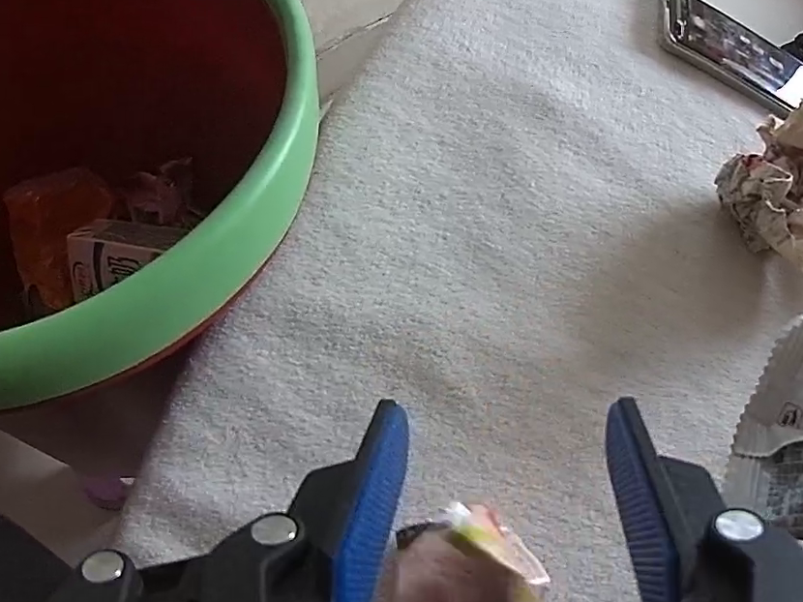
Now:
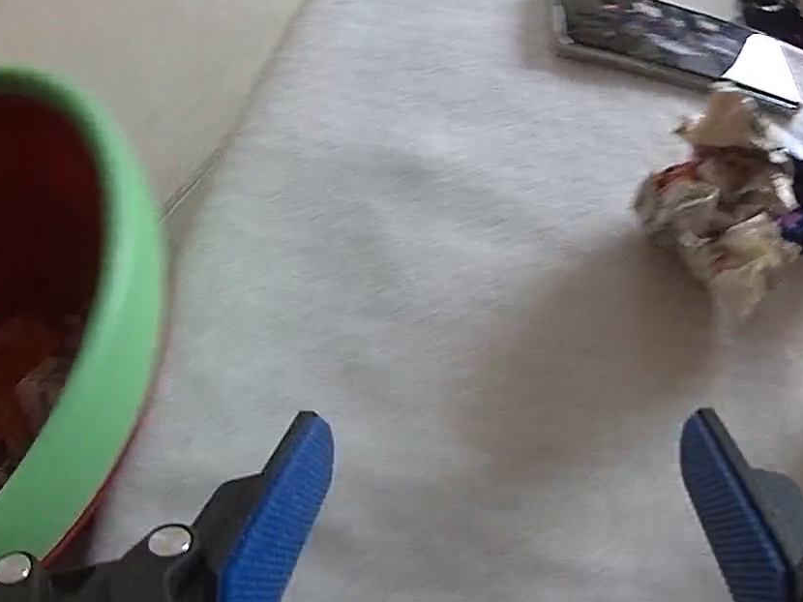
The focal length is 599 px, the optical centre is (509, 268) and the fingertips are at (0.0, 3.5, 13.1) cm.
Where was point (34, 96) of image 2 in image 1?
out of view
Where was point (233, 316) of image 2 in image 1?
[374, 182]
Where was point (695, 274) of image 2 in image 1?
[762, 241]
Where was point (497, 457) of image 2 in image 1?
[590, 351]
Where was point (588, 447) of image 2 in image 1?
[660, 361]
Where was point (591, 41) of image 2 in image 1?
[691, 44]
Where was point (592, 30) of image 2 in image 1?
[692, 36]
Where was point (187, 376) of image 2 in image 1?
[324, 222]
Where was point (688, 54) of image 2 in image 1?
[764, 77]
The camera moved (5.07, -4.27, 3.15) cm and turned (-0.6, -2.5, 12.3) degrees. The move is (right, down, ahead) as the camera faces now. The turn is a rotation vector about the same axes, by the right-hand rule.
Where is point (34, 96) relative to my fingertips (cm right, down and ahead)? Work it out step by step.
Same point in image 1: out of view, so can't triangulate
Depth ≈ 19.3 cm
Right of the camera ≈ -21.0 cm
Down from the camera ≈ -7.6 cm
Offset = (right, down, depth) − fingertips = (-21.0, -7.6, 19.3) − (0.0, 3.5, 13.1) = (-21.0, -11.1, 6.2) cm
If I closed now, would that point be between the fingertips? no
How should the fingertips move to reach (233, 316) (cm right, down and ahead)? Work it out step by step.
Same point in image 1: (374, 182)
Lens distortion: too large to triangulate
Depth ≈ 19.9 cm
Right of the camera ≈ -10.0 cm
Down from the camera ≈ 1.7 cm
Offset = (right, down, depth) − fingertips = (-10.0, 1.7, 19.9) − (0.0, 3.5, 13.1) = (-10.0, -1.8, 6.8) cm
If I closed now, would that point be between the fingertips? no
